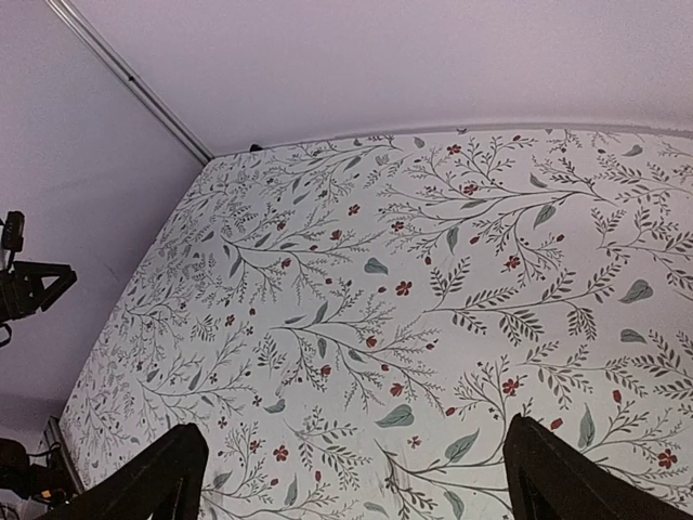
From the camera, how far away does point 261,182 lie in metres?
0.616

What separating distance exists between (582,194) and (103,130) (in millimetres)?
864

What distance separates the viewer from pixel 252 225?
21.75 inches

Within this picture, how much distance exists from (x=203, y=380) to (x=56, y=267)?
23.9cm

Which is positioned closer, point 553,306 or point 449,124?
point 553,306

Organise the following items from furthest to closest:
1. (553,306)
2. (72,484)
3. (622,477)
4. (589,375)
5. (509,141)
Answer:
(72,484), (509,141), (553,306), (589,375), (622,477)

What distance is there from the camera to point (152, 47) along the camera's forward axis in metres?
0.563

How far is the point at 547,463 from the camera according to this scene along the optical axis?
0.073m

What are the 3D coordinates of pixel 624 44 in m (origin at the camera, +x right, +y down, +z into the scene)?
(0.282, -0.217, 0.259)

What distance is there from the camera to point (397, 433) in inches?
10.92

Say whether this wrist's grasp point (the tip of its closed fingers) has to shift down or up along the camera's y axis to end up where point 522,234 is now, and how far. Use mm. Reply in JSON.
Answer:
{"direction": "up", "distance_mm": 74}

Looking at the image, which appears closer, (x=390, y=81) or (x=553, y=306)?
(x=553, y=306)

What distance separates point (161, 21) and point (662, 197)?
0.751 meters

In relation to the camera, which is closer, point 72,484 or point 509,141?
point 509,141

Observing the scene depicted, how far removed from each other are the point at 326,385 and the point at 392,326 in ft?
0.275

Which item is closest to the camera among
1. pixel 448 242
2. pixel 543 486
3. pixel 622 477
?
pixel 543 486

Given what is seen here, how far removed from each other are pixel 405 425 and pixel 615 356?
17.6 centimetres

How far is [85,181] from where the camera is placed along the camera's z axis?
0.639m

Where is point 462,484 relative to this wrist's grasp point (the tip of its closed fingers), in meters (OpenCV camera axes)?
(0.083, 0.115, 0.135)

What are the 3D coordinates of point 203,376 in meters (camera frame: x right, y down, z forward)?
(-0.183, 0.149, 0.425)

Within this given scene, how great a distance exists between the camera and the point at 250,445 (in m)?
0.335

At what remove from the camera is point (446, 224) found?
372 mm

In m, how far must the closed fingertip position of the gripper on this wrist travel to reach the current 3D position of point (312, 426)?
0.250

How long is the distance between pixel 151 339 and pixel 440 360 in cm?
46.3

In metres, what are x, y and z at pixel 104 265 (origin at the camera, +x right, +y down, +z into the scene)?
(-0.541, 0.018, 0.698)

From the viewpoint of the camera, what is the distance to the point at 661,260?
0.234 m

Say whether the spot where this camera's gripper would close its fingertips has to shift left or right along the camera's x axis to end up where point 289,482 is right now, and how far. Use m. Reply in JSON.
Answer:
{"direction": "left", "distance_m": 0.055}
